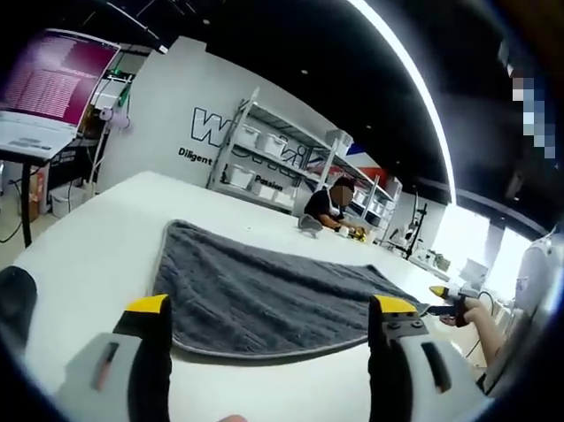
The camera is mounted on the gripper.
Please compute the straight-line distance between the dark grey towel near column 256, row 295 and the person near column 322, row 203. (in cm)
157.0 centimetres
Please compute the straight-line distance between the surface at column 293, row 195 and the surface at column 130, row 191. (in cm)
238.5 centimetres
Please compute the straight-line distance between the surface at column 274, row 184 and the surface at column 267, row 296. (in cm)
293.1 centimetres
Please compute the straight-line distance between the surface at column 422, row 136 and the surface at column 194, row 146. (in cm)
384.9 centimetres
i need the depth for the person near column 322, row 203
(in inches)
69.0 inches
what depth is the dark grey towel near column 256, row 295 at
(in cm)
25.4 centimetres
